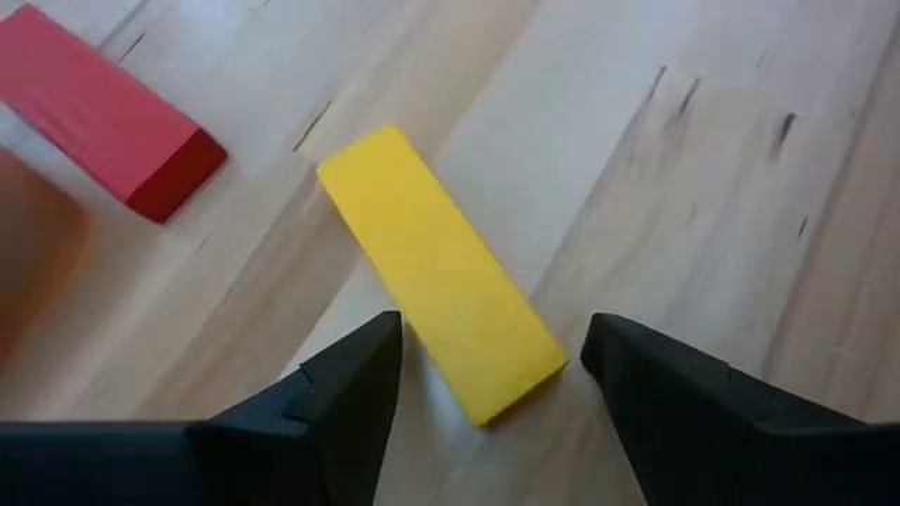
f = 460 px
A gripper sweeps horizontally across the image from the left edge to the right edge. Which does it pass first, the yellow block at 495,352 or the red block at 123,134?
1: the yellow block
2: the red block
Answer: 2: the red block
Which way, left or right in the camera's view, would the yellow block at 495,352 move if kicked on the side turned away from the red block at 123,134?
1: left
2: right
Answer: 1: left
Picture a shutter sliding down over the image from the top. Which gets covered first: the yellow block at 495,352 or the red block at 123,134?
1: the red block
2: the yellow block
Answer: 1: the red block
